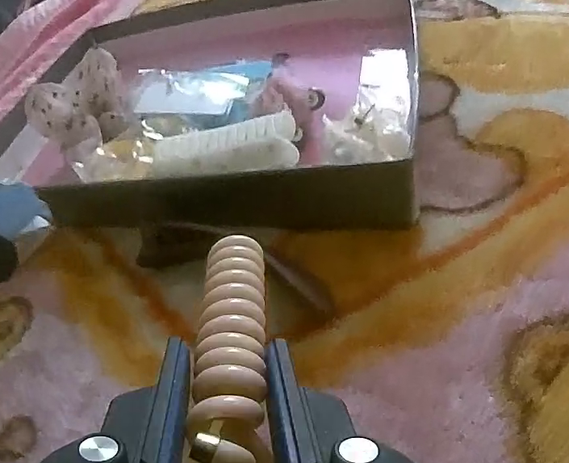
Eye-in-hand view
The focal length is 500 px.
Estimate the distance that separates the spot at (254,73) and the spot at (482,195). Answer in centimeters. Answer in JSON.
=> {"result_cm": 19.2}
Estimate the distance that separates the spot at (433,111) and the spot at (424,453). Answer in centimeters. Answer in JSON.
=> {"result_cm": 19.8}
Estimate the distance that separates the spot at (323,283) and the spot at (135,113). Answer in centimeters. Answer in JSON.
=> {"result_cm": 18.6}
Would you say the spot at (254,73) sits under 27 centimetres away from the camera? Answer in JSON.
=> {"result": false}
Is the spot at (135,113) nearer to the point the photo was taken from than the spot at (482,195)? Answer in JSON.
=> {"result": false}
